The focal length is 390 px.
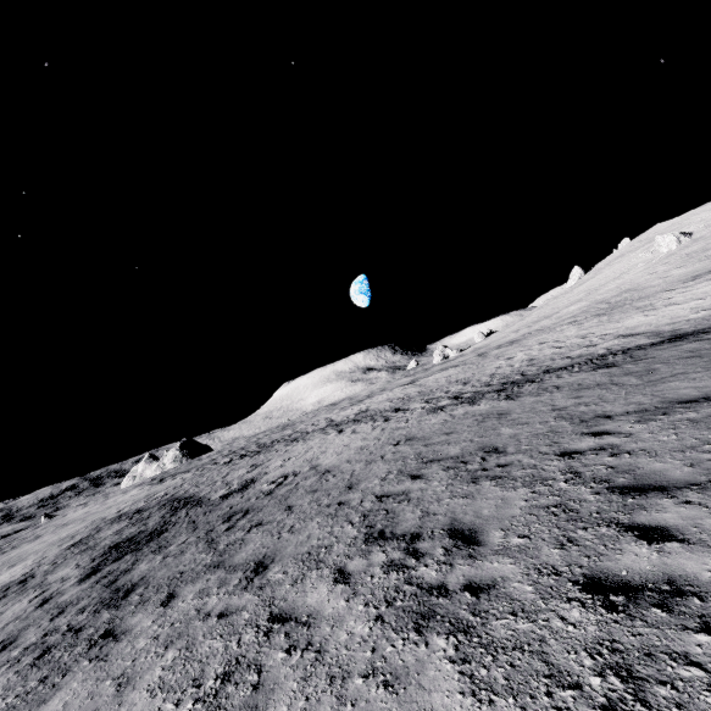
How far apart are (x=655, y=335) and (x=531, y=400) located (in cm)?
853

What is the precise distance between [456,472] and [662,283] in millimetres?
35253

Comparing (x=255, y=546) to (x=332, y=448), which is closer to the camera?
(x=255, y=546)

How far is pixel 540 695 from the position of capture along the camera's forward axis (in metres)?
2.99

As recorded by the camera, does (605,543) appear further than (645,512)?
No

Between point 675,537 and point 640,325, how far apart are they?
2229 cm

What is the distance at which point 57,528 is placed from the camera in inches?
1391

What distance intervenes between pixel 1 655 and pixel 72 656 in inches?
117

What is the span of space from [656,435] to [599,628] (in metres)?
4.81

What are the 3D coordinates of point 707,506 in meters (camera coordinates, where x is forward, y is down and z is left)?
(4.44, 1.71, -3.96)

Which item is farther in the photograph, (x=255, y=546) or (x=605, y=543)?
(x=255, y=546)

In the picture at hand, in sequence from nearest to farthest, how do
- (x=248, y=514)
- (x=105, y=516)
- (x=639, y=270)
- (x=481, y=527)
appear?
(x=481, y=527) → (x=248, y=514) → (x=105, y=516) → (x=639, y=270)

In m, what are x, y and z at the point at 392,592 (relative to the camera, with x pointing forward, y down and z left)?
(5.12, 3.06, -0.47)

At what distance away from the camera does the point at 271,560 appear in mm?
7859

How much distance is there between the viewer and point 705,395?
7921 mm

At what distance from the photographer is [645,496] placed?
5.10 m

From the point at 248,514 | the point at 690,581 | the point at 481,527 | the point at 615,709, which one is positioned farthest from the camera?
the point at 248,514

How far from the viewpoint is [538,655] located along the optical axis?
3.35 m

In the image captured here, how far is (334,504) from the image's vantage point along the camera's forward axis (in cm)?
1013

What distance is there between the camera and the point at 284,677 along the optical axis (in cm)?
427

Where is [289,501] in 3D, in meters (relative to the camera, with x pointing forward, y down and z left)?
(12.26, 4.56, 2.05)

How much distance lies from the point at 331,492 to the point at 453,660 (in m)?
8.15

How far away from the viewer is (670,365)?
37.7 ft
